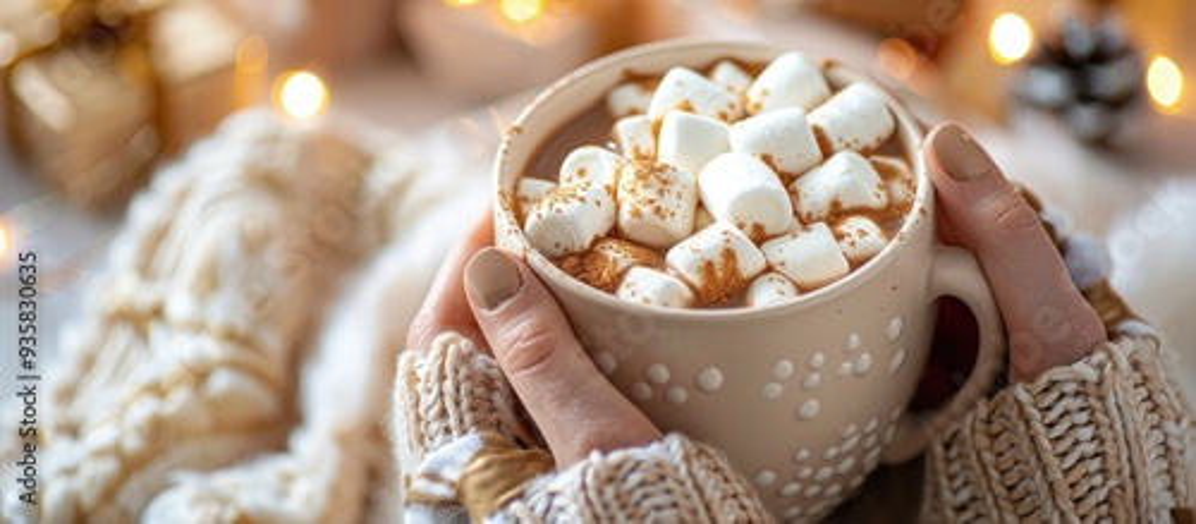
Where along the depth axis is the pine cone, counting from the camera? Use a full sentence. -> From where the picture was taken, the pine cone is about 87.6 cm away.
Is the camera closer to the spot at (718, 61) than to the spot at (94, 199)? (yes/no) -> yes
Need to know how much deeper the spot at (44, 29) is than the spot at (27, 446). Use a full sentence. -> Subtracting the depth of the spot at (27, 446) from that of the spot at (44, 29) gives 23.5 cm.
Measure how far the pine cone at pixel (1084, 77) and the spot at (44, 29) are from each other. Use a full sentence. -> The distance separating the pine cone at pixel (1084, 77) and the spot at (44, 29) is roughly 39.6 cm.
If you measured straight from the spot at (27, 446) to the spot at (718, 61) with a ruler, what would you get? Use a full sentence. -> distance from the spot at (27, 446) to the spot at (718, 61) is roughly 23.6 cm
